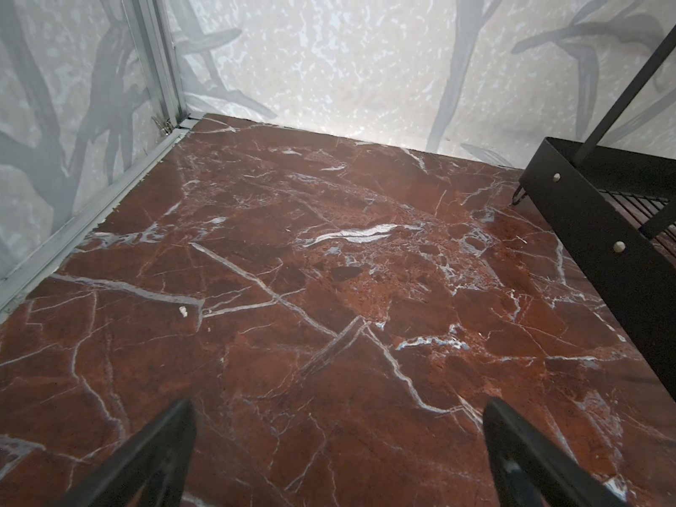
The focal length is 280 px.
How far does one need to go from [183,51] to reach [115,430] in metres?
0.420

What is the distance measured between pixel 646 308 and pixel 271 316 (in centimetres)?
25.5

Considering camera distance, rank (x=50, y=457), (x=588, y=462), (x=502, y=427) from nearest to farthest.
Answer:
1. (x=502, y=427)
2. (x=50, y=457)
3. (x=588, y=462)

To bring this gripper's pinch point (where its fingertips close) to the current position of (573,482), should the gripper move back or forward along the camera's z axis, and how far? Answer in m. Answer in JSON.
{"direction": "back", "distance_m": 0.034}

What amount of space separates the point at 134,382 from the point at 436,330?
0.196m

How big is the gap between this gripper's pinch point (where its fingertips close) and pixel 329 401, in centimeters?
8.1

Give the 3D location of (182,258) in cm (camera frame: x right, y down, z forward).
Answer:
(-12.2, 0.4, 22.5)

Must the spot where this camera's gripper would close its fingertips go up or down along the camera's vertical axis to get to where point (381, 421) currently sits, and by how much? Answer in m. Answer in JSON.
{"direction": "down", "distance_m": 0.041}

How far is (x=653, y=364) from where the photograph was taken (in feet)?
0.586

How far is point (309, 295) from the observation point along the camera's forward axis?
0.713ft

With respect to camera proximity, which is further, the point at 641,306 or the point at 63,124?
the point at 63,124

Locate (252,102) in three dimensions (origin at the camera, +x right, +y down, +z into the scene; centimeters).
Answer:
(-12.6, -20.8, 41.8)

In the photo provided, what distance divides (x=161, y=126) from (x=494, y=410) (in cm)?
49.1

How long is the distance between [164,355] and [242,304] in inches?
2.11

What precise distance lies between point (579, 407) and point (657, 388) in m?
0.076

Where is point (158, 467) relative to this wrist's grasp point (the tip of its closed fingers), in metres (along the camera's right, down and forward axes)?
(-0.050, 0.004, -0.018)

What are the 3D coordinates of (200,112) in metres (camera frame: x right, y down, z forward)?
(-0.205, -0.198, 0.427)

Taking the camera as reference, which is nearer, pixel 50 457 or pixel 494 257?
pixel 50 457

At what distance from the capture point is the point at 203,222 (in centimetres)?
25.4

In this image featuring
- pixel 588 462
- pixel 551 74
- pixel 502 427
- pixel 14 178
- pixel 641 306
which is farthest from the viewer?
pixel 551 74

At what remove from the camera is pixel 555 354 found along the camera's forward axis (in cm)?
21.2

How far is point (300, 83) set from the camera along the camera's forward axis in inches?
15.67

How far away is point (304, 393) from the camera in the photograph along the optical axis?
0.559 feet

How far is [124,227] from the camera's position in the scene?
238 mm

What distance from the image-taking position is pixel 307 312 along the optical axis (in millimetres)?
207

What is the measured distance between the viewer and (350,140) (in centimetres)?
39.8

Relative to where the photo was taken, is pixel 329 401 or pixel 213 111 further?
pixel 213 111
